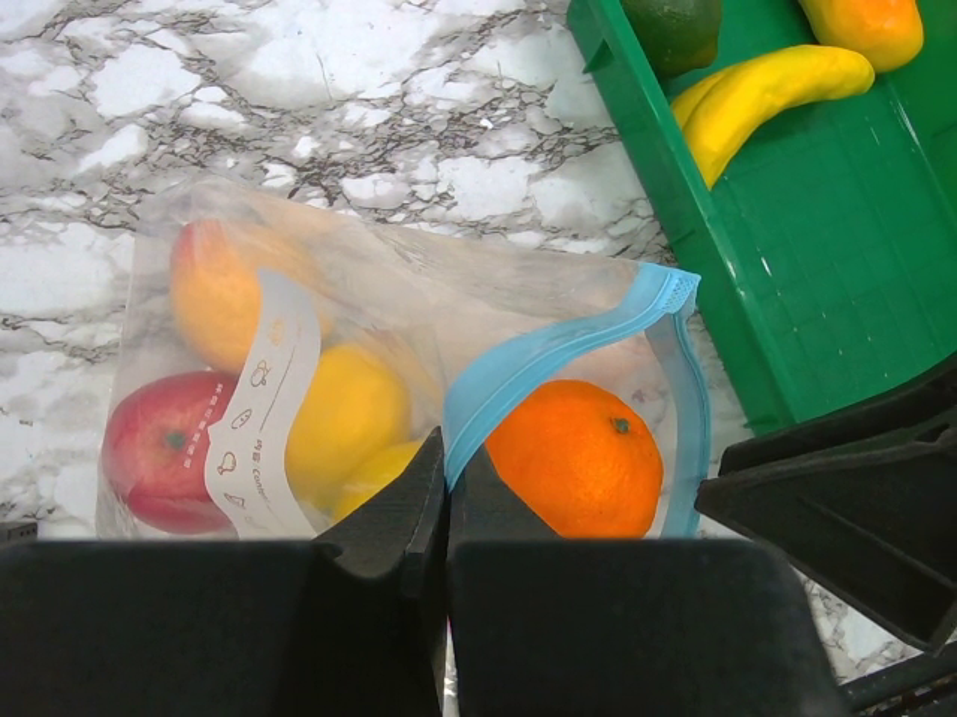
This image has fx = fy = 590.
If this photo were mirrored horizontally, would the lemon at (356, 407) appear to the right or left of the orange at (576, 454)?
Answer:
right
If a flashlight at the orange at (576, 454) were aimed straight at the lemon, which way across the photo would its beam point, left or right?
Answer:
left
